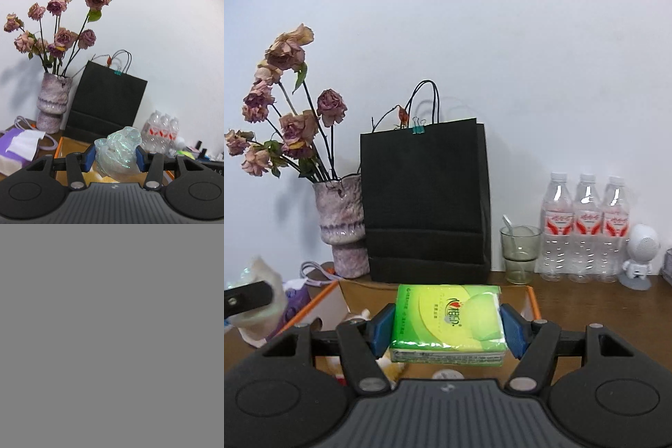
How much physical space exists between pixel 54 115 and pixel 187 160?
0.50 metres

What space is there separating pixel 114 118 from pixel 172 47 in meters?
0.50

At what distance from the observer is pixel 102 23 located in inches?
20.38

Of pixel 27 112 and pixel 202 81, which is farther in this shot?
pixel 202 81

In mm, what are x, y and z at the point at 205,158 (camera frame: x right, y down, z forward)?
(651, 321, 677)

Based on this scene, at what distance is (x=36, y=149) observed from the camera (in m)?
0.28

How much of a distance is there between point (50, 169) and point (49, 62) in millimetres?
465

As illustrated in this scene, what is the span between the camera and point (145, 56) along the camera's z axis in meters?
0.58

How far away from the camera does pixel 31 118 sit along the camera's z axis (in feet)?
1.87

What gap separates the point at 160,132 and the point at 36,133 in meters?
0.55

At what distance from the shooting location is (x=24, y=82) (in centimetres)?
53.2

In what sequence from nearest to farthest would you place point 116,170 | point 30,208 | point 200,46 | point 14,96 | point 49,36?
1. point 30,208
2. point 116,170
3. point 49,36
4. point 14,96
5. point 200,46

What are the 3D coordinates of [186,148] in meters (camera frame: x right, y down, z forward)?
(0.474, 0.231, 0.701)

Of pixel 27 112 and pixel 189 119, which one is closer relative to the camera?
pixel 27 112

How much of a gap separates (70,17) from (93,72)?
34.6cm

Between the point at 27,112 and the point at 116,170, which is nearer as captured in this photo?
the point at 116,170

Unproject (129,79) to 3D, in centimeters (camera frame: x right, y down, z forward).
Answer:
(6.7, -12.8, 49.4)

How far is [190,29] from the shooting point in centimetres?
56.6

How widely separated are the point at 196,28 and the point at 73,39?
2.513 feet

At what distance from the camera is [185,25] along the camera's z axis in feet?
1.83

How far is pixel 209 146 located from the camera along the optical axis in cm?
76.5

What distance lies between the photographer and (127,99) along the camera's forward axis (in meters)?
0.50

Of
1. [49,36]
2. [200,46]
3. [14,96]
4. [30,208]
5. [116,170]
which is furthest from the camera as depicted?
[200,46]
